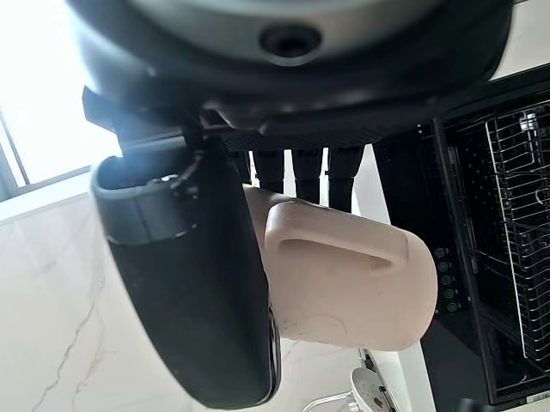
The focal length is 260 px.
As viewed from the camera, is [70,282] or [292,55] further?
[70,282]

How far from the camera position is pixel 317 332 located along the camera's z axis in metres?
0.113

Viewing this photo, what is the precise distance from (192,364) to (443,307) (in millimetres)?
475

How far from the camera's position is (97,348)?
0.894m

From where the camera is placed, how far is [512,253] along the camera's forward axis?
0.421 metres

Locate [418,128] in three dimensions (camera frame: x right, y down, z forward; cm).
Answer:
(21.5, -13.0, 39.0)

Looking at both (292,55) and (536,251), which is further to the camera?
(536,251)

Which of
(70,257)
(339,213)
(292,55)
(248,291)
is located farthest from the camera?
(70,257)

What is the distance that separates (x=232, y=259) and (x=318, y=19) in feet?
0.175

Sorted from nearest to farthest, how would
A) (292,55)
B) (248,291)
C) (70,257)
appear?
(292,55) → (248,291) → (70,257)

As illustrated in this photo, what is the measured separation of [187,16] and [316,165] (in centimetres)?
9.7

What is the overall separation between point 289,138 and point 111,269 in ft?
3.245

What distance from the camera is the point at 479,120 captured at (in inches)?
15.49

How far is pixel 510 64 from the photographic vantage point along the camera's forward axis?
37.1cm

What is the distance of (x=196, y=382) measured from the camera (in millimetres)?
70

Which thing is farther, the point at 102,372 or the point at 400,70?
the point at 102,372

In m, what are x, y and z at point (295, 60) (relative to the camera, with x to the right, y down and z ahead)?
(0.004, -0.029, 0.048)

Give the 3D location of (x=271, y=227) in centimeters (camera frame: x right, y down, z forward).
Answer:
(-0.2, 0.5, 9.9)

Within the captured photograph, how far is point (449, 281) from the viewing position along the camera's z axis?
419mm

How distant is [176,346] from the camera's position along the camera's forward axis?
6.6 cm

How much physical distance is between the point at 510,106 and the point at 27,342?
1.438 metres

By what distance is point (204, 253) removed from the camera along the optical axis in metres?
0.061
